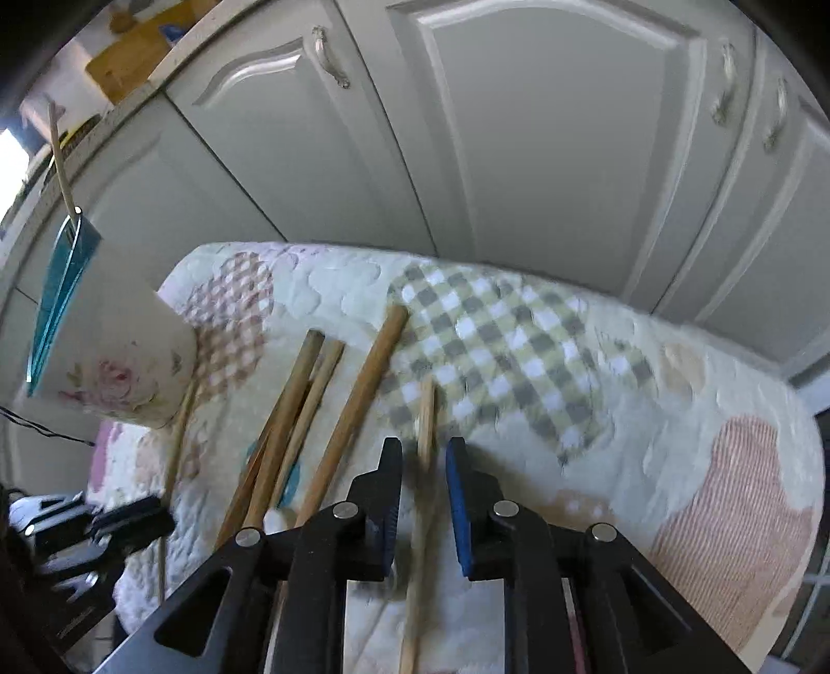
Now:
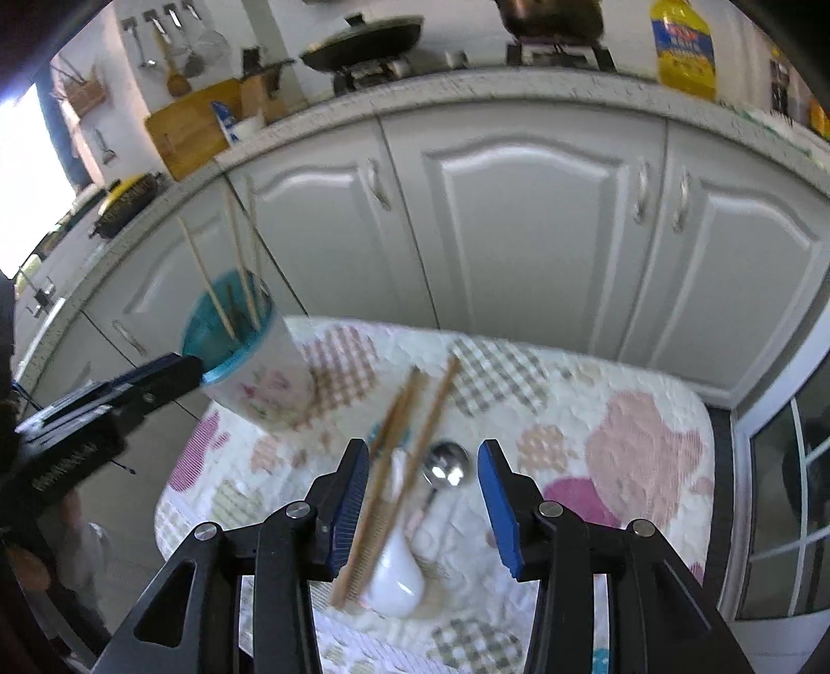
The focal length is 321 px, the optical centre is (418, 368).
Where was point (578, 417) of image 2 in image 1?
[652, 478]
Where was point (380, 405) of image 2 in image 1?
[263, 398]
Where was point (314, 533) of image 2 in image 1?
on the gripper
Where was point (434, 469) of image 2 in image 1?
hidden
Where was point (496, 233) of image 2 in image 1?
[505, 110]
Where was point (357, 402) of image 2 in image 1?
[234, 391]
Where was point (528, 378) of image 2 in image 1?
[557, 368]
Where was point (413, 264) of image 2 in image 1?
[391, 158]
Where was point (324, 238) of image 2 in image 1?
[280, 139]
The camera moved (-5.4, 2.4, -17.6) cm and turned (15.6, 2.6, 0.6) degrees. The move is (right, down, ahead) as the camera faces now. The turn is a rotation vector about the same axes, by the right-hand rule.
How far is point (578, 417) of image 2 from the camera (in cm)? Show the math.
In image 1: (652, 478)
Lens distortion: too large to triangulate
Estimated depth ≈ 26.2 cm
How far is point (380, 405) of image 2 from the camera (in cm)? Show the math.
In image 1: (263, 398)
Lens distortion: too large to triangulate
Estimated depth ≈ 32.2 cm
